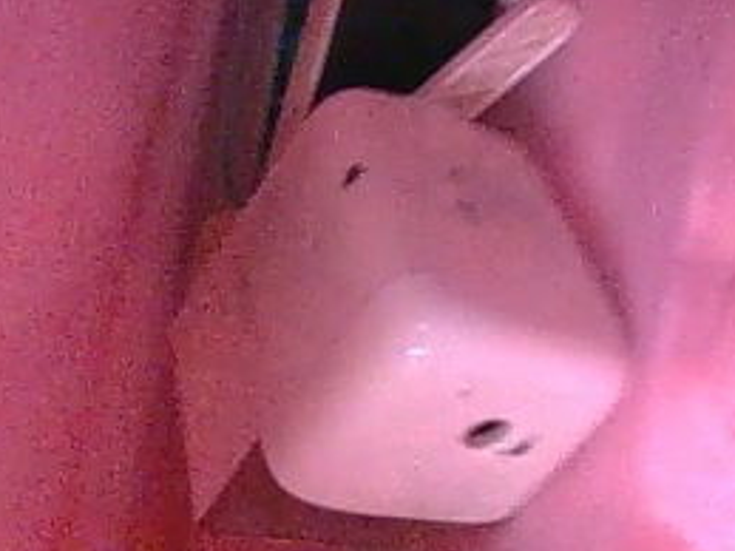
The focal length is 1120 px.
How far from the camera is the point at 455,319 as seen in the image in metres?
0.178

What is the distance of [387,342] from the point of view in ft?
0.579

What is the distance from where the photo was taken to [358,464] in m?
0.190

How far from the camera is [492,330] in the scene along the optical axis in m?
0.179

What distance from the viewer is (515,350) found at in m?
0.180

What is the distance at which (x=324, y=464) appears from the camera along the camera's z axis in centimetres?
19.0
